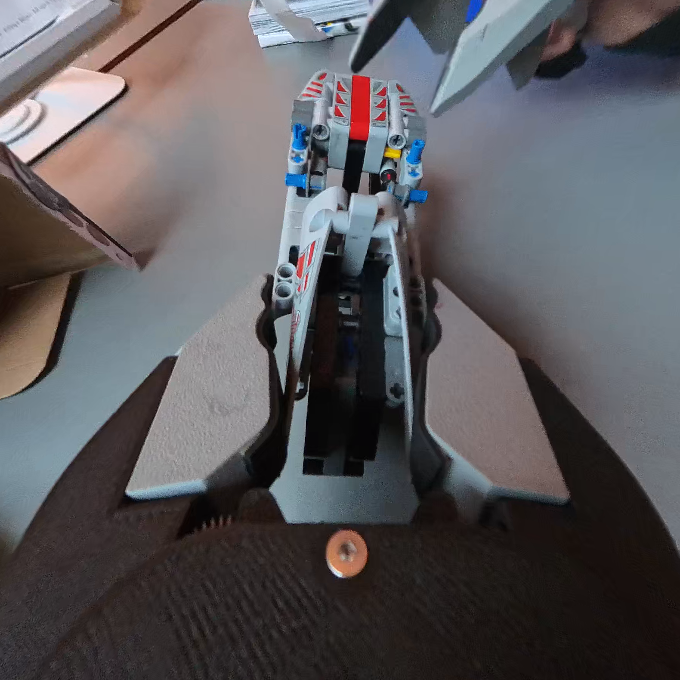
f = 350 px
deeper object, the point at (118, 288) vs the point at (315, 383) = the point at (118, 288)
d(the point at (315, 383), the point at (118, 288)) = 19.1 cm
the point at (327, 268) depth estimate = 12.5 cm
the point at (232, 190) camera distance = 25.9 cm
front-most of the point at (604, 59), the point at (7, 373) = the point at (7, 373)
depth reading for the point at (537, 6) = 11.7 cm
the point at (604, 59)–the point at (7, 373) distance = 48.1 cm
